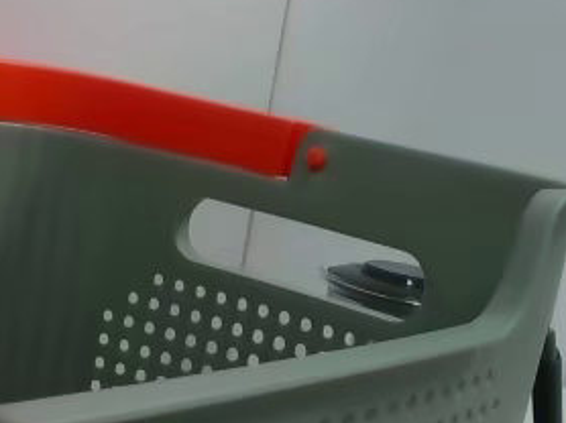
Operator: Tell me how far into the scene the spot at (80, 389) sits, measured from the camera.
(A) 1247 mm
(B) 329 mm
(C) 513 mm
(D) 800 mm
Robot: C
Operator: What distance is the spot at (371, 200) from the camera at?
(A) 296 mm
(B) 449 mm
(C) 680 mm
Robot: B
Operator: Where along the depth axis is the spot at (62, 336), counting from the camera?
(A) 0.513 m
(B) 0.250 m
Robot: A
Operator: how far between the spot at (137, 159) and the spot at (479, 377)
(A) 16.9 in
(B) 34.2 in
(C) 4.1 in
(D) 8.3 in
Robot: D
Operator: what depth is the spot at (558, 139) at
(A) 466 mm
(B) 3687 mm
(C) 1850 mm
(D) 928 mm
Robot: D
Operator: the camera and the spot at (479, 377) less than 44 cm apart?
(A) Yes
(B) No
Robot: A
